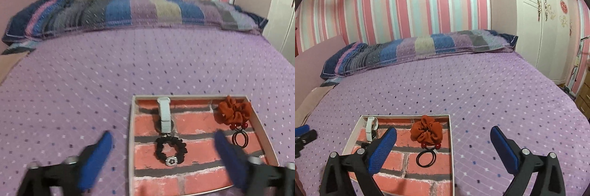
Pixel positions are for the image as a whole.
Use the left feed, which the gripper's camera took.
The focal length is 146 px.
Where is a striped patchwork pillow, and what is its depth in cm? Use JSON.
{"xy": [129, 12], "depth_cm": 79.8}
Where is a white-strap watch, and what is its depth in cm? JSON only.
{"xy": [165, 116], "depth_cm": 31.6}
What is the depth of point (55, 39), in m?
0.710
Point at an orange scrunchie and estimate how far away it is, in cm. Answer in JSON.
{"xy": [232, 111], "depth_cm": 33.6}
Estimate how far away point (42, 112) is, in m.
0.326
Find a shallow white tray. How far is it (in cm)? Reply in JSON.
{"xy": [130, 141], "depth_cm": 27.0}
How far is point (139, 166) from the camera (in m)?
0.261
